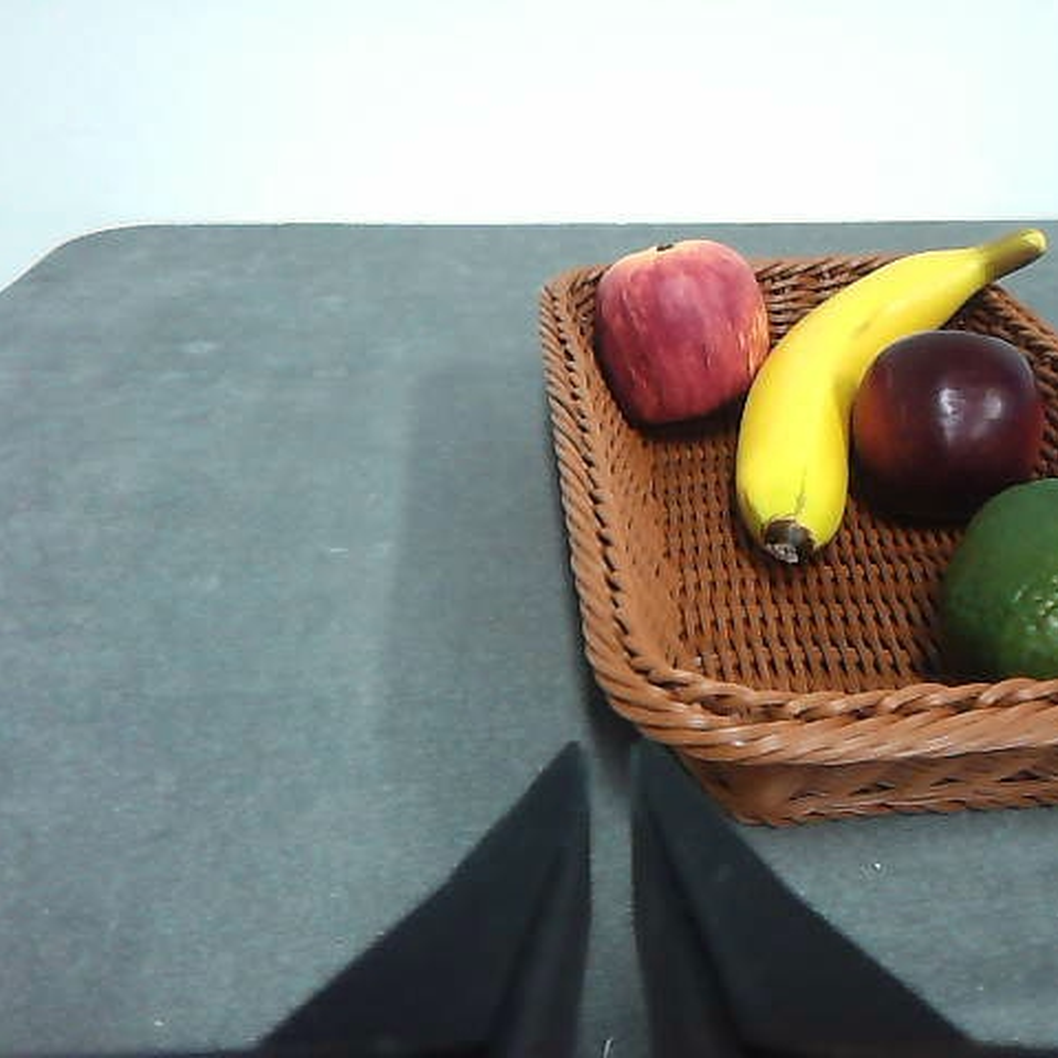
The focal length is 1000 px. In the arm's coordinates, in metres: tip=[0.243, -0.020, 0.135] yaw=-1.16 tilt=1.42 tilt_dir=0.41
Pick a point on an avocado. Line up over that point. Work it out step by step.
Avocado: at (1052, 578)
Spot straight below the gripper: below the picture
Gap right in the picture ~ 0.114 m
Gap up in the picture ~ 0.129 m
Picture right, in the arm's axes = (cos(yaw), sin(yaw)) = (cos(-1.16), sin(-1.16)) = (0.399, -0.917)
Picture up, in the arm's axes = (-sin(yaw), cos(yaw)) = (0.917, 0.399)
Move = gap right * picture right + gap up * picture up = 0.114 * (0.399, -0.917) + 0.129 * (0.917, 0.399) = (0.164, -0.053) m
Goal = tip + move = (0.243, -0.020) + (0.164, -0.053) = (0.407, -0.073) m
Distance to move = sqrt(0.164**2 + (-0.053)**2) = 0.172 m
Lined up before the move (within 0.02 m)? 0.172 >= 0.02, so no
